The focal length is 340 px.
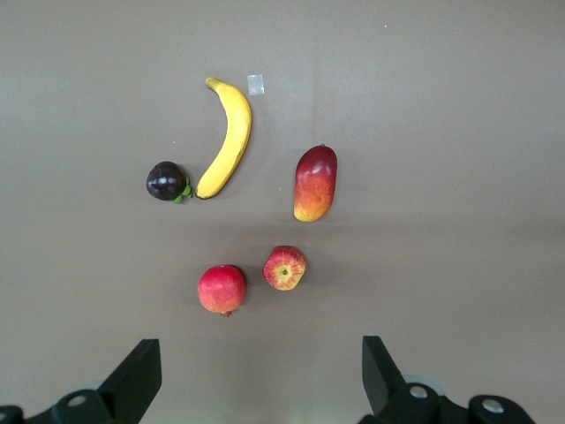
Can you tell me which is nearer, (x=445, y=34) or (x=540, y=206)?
(x=445, y=34)

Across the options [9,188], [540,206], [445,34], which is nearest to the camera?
[445,34]

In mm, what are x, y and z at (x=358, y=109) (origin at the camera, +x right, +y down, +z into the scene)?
(117, -169, 542)

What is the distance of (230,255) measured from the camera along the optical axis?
59.9 centimetres

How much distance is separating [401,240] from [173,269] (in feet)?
1.315

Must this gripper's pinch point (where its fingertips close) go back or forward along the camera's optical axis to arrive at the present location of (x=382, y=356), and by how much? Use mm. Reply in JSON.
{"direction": "back", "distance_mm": 37}

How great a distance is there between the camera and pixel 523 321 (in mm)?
597

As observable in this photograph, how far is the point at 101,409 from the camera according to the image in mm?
99

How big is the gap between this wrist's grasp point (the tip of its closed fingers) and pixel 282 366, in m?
0.520

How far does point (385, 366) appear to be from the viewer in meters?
0.122

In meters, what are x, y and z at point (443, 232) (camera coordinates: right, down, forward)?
(0.266, 0.028, 0.573)

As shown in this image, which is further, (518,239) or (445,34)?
(518,239)

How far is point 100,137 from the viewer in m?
0.569

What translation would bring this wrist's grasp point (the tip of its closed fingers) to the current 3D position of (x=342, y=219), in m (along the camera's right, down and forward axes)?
(0.106, -0.056, 0.413)

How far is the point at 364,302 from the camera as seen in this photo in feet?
1.982

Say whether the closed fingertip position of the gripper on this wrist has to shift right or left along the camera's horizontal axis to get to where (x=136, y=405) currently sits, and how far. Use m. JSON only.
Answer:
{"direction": "left", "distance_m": 0.045}

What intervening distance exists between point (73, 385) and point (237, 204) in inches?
19.41

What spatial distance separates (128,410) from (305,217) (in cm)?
43.2

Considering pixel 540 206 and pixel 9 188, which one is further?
pixel 9 188

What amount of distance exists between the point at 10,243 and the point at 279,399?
0.574 metres

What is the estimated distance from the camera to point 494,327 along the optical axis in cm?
60.2

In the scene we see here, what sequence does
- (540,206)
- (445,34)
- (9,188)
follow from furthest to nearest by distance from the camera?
1. (9,188)
2. (540,206)
3. (445,34)

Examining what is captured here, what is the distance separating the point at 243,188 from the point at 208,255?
135 mm

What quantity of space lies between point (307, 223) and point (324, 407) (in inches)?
14.27

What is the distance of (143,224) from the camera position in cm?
59.6

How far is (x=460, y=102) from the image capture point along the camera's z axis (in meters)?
0.533

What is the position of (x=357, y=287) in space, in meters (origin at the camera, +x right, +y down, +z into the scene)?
(0.126, 0.125, 0.599)
